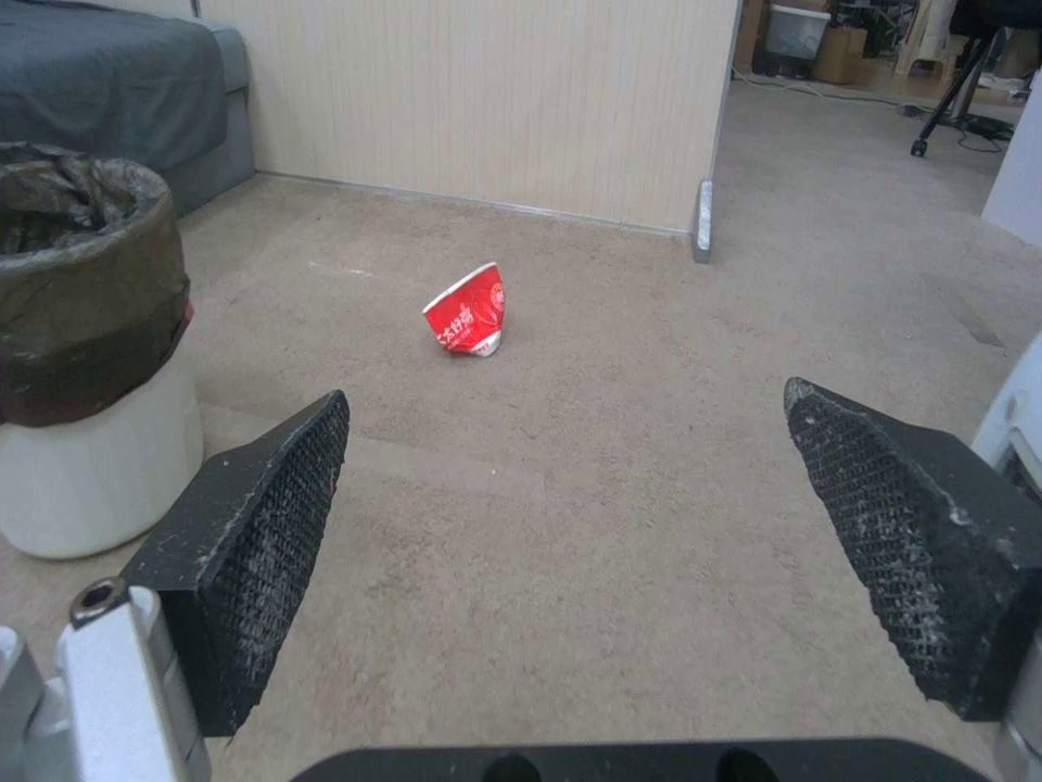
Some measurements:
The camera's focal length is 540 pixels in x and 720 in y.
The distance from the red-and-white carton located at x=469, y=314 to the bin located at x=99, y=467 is 51.5 cm.
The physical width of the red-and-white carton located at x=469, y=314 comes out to 14.0 cm.
